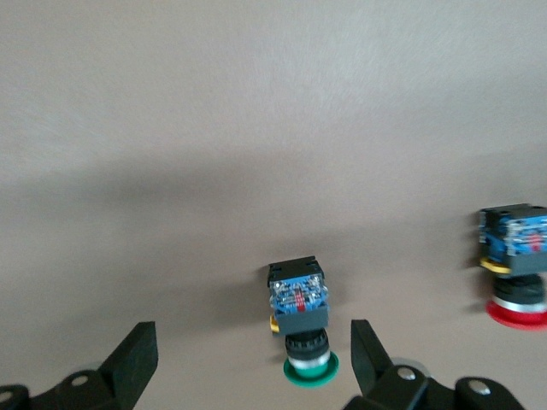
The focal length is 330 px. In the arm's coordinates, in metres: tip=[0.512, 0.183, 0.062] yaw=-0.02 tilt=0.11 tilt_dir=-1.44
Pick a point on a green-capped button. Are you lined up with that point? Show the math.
Green-capped button: at (300, 322)
Spot straight below the gripper: (257, 271)
Error right in the picture: about 0.026 m
Error up in the picture: about -0.020 m
Picture right, in the arm's axes = (cos(yaw), sin(yaw)) = (cos(-0.02), sin(-0.02)) = (1.000, -0.020)
Picture up, in the arm's axes = (-sin(yaw), cos(yaw)) = (0.020, 1.000)
Move = error right * picture right + error up * picture up = 0.026 * (1.000, -0.020) + (-0.020) * (0.020, 1.000) = (0.026, -0.021) m
Goal = tip + move = (0.512, 0.183) + (0.026, -0.021) = (0.538, 0.162) m
Distance to move = sqrt(0.026^2 + (-0.021)^2) = 0.033 m
Lined up (within 0.02 m)? 0.033 >= 0.02, so no
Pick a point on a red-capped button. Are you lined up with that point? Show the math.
Red-capped button: at (515, 267)
Spot straight below the gripper: (257, 271)
Error right in the picture: about 0.160 m
Error up in the picture: about 0.012 m
Picture right, in the arm's axes = (cos(yaw), sin(yaw)) = (cos(-0.02), sin(-0.02)) = (1.000, -0.020)
Picture up, in the arm's axes = (-sin(yaw), cos(yaw)) = (0.020, 1.000)
Move = error right * picture right + error up * picture up = 0.160 * (1.000, -0.020) + 0.012 * (0.020, 1.000) = (0.160, 0.009) m
Goal = tip + move = (0.512, 0.183) + (0.160, 0.009) = (0.672, 0.192) m
Distance to move = sqrt(0.160^2 + 0.009^2) = 0.160 m
Lined up (within 0.02 m)? 0.160 >= 0.02, so no
